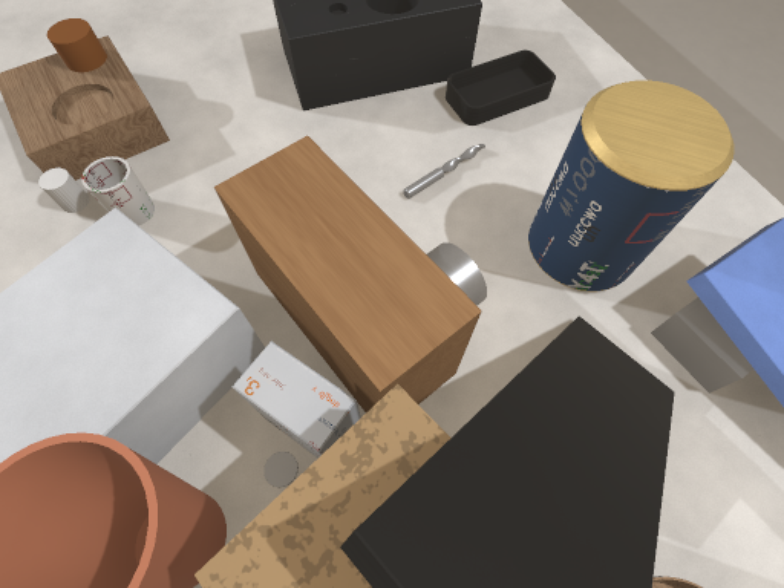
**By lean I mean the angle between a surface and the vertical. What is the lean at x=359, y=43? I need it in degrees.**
0

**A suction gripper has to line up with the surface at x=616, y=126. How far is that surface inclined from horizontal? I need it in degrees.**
0

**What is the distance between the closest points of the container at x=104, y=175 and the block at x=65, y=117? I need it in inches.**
1.5

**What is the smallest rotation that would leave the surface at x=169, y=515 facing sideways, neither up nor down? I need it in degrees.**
6

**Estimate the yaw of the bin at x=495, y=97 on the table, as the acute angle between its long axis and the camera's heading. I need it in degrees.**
63

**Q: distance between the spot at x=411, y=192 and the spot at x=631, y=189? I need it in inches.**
6.2

